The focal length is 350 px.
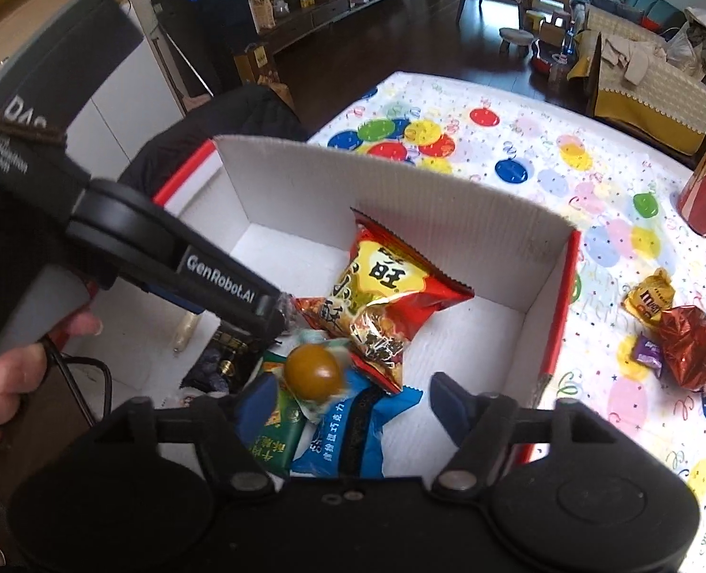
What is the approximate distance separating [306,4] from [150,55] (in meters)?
1.494

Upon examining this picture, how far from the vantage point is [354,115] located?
429mm

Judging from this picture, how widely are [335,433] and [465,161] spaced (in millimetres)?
308

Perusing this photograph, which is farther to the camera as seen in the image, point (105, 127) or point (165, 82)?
point (165, 82)

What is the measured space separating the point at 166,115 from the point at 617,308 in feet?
6.635

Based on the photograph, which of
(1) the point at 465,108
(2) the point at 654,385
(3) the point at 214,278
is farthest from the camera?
(1) the point at 465,108

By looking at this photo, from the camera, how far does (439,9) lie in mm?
2732

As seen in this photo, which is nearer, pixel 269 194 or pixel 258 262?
pixel 269 194

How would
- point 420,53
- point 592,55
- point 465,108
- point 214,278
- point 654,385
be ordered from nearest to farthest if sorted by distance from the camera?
point 214,278, point 654,385, point 465,108, point 592,55, point 420,53

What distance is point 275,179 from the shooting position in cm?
27.4

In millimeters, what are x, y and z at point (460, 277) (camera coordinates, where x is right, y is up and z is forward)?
(83, 7, 264)

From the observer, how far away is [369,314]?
0.214 meters

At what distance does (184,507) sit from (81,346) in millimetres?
225

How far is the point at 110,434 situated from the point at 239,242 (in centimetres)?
28.8

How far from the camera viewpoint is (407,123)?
409mm

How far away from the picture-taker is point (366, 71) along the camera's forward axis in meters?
1.959

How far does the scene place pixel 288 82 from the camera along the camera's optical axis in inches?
78.77

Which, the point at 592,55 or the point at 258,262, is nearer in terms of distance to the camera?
the point at 258,262

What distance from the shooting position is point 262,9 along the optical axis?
1.735 metres

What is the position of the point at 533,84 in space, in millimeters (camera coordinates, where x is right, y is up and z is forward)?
(1153, 1310, 1783)

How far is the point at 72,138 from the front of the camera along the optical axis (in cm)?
112.0

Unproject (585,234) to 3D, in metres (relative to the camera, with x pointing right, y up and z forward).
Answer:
(0.230, 0.053, 0.294)

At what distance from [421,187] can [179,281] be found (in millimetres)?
161
